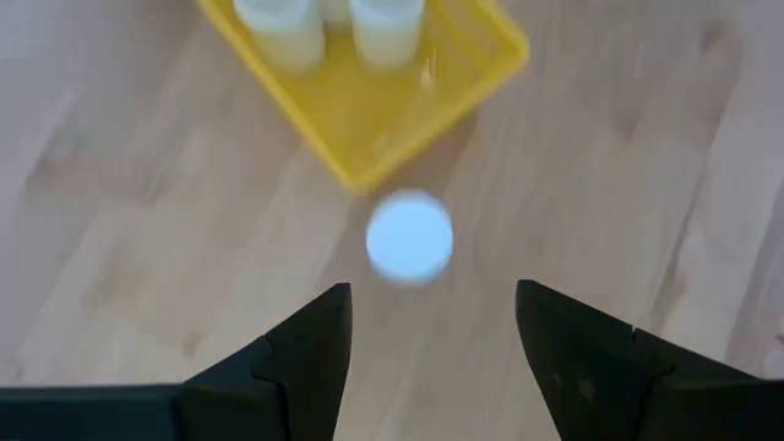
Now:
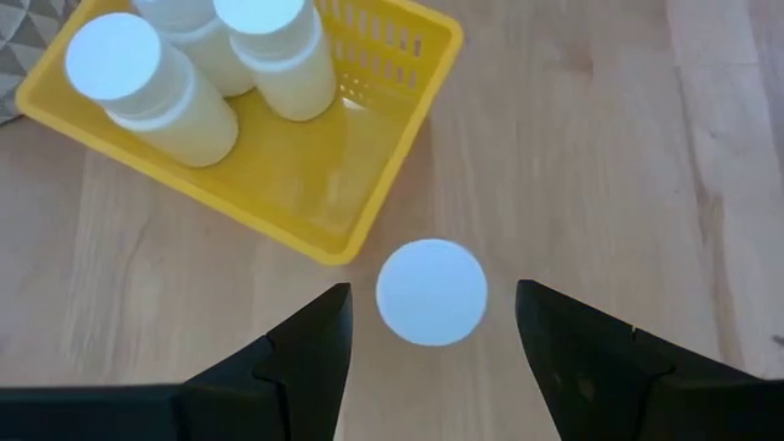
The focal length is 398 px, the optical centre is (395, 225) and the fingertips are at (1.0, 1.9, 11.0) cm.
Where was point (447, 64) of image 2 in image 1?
[506, 74]
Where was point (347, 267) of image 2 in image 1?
[358, 199]
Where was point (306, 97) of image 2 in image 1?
[387, 51]
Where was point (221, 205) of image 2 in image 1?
[284, 102]
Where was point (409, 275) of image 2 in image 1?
[399, 225]
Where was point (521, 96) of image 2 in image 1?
[560, 129]
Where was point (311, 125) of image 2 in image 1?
[382, 76]
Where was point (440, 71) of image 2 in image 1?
[497, 77]
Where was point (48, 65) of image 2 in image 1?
out of view
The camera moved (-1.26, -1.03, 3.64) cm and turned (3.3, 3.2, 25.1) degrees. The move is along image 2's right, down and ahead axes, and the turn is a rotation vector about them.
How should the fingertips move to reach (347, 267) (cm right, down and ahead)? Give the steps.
In image 1: (358, 199)
Lens distortion: small
With the camera's turn undone = (358, 199) rotated by (-3.3, -3.2, -25.1) degrees = (334, 244)
Disparity in y = 244 − 267 = -23 px
Pixels from centre = 244 − 225 = 19 px
Depth = (focal length × move down − pixels from centre × move ahead) ÷ disparity = (398 × (-1.03) − 19 × 3.64) ÷ (-23) = (-409.94 − 69.16) ÷ (-23) = -479.1 ÷ (-23) = 20.8 cm
Right of the camera = (x − centre x) × depth ÷ focal length = (347 − 395) × 20.8 ÷ 398 = -2.5 cm
Down from the camera = (y − centre y) × depth ÷ focal length = (267 − 225) × 20.8 ÷ 398 = 2.2 cm
From the fingertips = (right, down, depth) − fingertips = (-2.5, 2.2, 20.8) − (1.0, 1.9, 11.0) = (-3.5, 0.3, 9.8) cm
Between the fingers? no
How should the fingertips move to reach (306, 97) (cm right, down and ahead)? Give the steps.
In image 1: (387, 51)
Lens distortion: small
With the camera's turn undone = (387, 51) rotated by (-3.3, -3.2, -25.1) degrees = (299, 100)
Disparity in x = 299 − 306 = -7 px, too small to triangulate
Depth ≈ 19.4 cm
Right of the camera = (x − centre x) × depth ÷ focal length = (306 − 395) × 19.4 ÷ 398 = -4.3 cm
Down from the camera = (y − centre y) × depth ÷ focal length = (97 − 225) × 19.4 ÷ 398 = -6.2 cm
From the fingertips = (right, down, depth) − fingertips = (-4.3, -6.2, 19.4) − (1.0, 1.9, 11.0) = (-5.3, -8.1, 8.4) cm
Between the fingers? no
